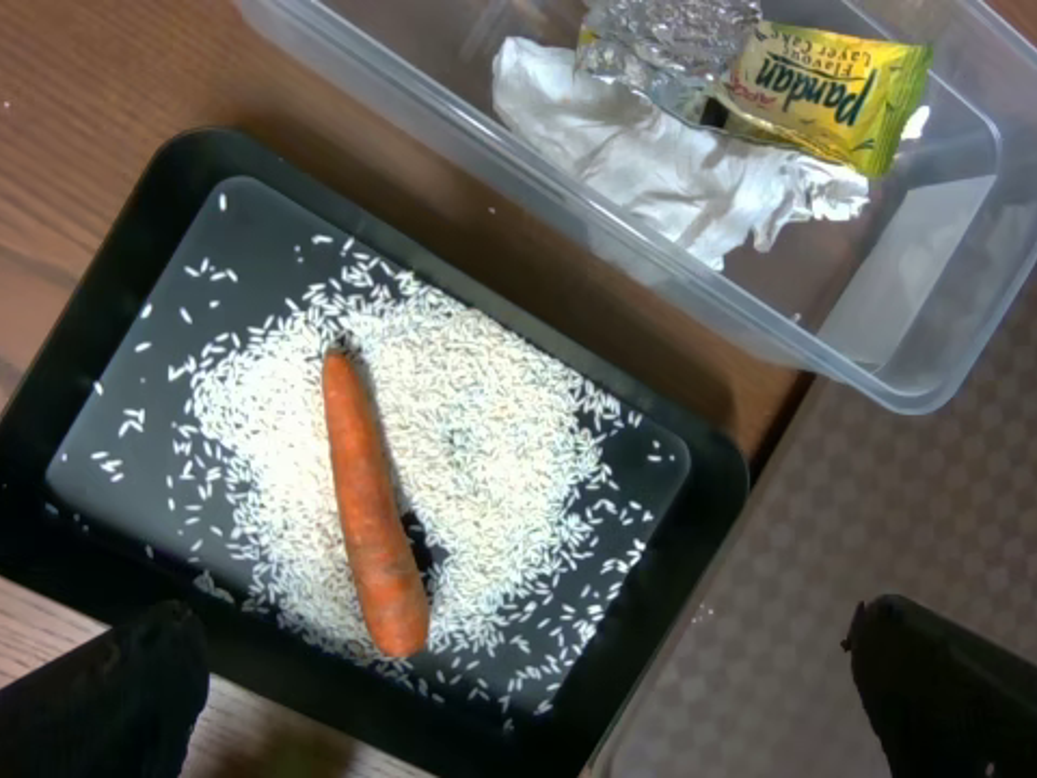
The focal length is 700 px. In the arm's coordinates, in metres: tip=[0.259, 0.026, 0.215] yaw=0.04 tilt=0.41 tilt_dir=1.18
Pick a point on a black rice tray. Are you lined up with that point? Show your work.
Black rice tray: at (109, 508)
Going straight down, the gripper lands at: (430, 425)
Gap right in the picture: about -0.136 m
Gap up in the picture: about -0.035 m
Picture right, in the arm's axes = (cos(yaw), sin(yaw)) = (cos(0.04), sin(0.04)) = (0.999, 0.040)
Picture up, in the arm's axes = (-sin(yaw), cos(yaw)) = (-0.040, 0.999)
Move = gap right * picture right + gap up * picture up = -0.136 * (0.999, 0.040) + (-0.035) * (-0.040, 0.999) = (-0.134, -0.040) m
Target = tip + move = (0.259, 0.026) + (-0.134, -0.040) = (0.125, -0.014) m
Distance to move = sqrt((-0.134)^2 + (-0.040)^2) = 0.140 m
Lined up (within 0.02 m)? 0.140 >= 0.02, so no
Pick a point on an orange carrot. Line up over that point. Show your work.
Orange carrot: at (385, 573)
Going straight down, the gripper lands at: (430, 425)
Gap right in the picture: about -0.020 m
Gap up in the picture: about -0.058 m
Picture right, in the arm's axes = (cos(yaw), sin(yaw)) = (cos(0.04), sin(0.04)) = (0.999, 0.040)
Picture up, in the arm's axes = (-sin(yaw), cos(yaw)) = (-0.040, 0.999)
Move = gap right * picture right + gap up * picture up = -0.020 * (0.999, 0.040) + (-0.058) * (-0.040, 0.999) = (-0.018, -0.059) m
Target = tip + move = (0.259, 0.026) + (-0.018, -0.059) = (0.241, -0.033) m
Distance to move = sqrt((-0.018)^2 + (-0.059)^2) = 0.062 m
Lined up already (within 0.02 m)? 0.062 >= 0.02, so no
